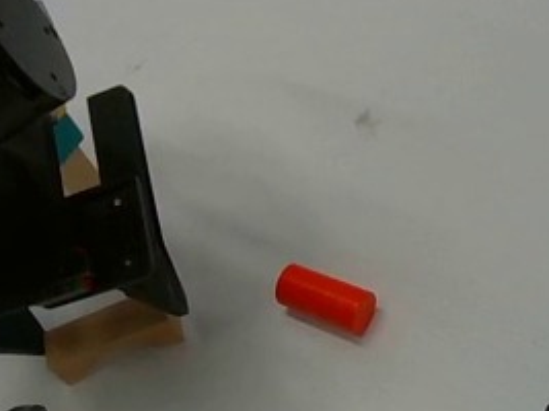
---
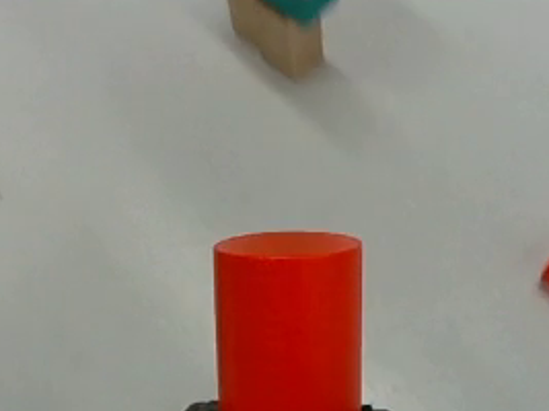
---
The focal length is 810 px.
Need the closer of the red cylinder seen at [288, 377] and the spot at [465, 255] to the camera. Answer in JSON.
{"value": "red cylinder seen at [288, 377]"}
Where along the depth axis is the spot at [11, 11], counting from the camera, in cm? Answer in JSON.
{"value_cm": 49.3}
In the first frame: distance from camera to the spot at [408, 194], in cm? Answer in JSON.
{"value_cm": 47.0}
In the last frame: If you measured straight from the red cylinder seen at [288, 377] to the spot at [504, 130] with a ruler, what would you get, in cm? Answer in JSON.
{"value_cm": 33.1}
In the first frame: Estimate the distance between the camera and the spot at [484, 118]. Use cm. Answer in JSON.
{"value_cm": 48.7}
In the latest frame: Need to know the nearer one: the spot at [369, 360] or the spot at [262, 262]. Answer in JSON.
{"value": "spot at [262, 262]"}
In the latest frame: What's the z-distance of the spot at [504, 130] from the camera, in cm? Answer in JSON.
{"value_cm": 42.4}
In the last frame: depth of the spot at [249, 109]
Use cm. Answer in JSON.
{"value_cm": 44.5}
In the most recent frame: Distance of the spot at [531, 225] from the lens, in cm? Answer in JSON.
{"value_cm": 39.8}
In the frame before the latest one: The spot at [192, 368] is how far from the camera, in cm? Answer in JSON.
{"value_cm": 44.3}
